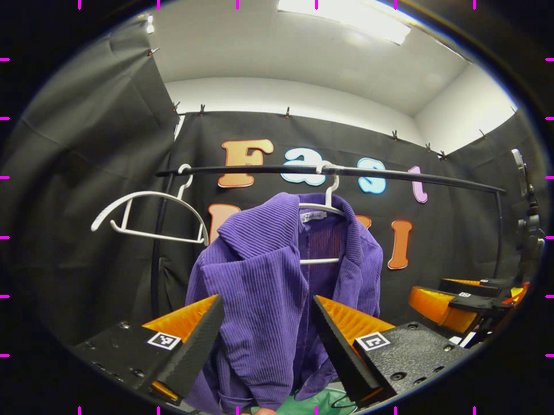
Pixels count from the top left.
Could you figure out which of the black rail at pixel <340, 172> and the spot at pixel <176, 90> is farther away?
The spot at pixel <176, 90>
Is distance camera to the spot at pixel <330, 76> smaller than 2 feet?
No
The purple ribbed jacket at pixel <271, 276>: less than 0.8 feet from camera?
Yes
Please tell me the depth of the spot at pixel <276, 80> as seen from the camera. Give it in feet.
6.1 feet
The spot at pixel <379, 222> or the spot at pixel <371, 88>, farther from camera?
The spot at pixel <371, 88>
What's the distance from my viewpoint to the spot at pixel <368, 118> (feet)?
6.4 feet
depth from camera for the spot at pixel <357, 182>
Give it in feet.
2.9 feet
